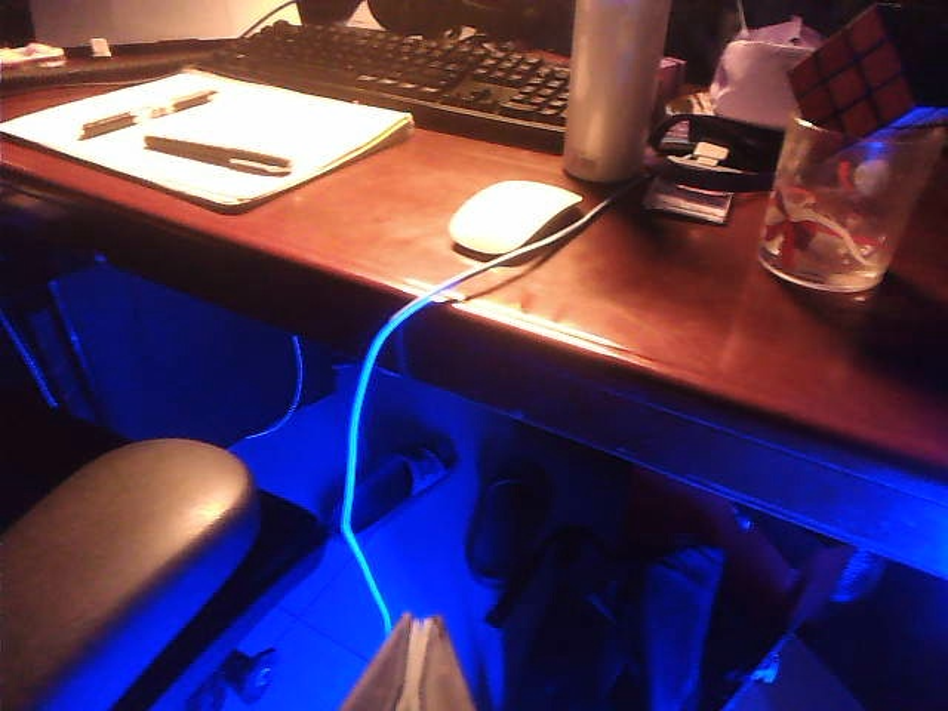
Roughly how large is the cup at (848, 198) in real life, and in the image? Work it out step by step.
Actual span ≈ 8.6 cm
Opposite edges: (825, 289), (864, 138)
Span in the image = √((864 − 825)² + (289 − 138)²) = 156 px
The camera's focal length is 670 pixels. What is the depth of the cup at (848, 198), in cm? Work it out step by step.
Depth = focal length × actual span ÷ span in the image = 670 × 8.6 ÷ 156 = 36.9 cm
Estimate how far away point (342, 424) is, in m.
1.483
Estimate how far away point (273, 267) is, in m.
0.435
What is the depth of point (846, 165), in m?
0.361
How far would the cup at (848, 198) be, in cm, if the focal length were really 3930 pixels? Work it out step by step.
Depth = focal length × actual span ÷ span in the image = 3930 × 8.6 ÷ 156 = 216.7 cm
